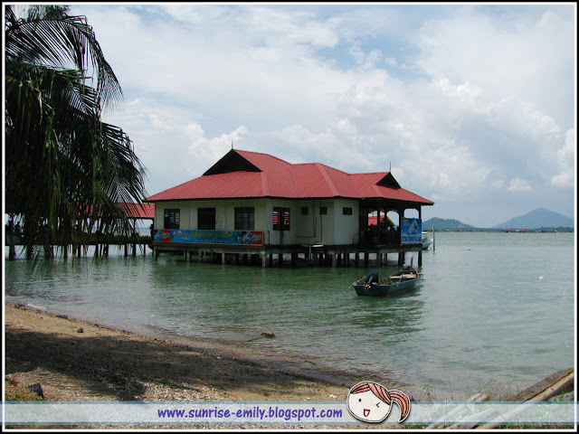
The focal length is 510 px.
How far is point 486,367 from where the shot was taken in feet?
34.4

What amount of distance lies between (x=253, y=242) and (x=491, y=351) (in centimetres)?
1984

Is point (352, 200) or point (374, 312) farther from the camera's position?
point (352, 200)

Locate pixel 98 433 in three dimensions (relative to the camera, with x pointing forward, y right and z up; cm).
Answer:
(499, -187, -212)

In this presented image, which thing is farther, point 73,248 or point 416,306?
point 416,306

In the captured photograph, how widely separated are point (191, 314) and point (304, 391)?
28.8 feet

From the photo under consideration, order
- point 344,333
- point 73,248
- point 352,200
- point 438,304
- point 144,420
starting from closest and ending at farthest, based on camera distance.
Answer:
point 144,420 < point 73,248 < point 344,333 < point 438,304 < point 352,200

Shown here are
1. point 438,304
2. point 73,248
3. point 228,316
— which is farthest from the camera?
point 438,304

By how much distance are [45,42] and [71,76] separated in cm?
156

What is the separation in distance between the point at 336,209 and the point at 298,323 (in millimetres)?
15994

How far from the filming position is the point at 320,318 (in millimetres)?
15531

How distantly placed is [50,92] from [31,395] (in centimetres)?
401

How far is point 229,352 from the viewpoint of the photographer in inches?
444

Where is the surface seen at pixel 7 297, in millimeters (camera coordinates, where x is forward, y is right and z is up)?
(19625, -10837, -3114)

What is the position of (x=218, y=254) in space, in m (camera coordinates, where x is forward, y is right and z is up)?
(38.56, -5.37, -2.84)

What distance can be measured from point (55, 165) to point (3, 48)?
1579mm

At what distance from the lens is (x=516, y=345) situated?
12.4 m

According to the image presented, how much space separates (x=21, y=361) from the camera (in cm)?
827

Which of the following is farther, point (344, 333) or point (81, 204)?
point (344, 333)

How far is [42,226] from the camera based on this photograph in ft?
25.0

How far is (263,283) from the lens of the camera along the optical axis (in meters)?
24.4

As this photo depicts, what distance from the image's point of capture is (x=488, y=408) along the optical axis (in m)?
6.22

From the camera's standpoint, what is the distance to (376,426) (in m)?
6.16
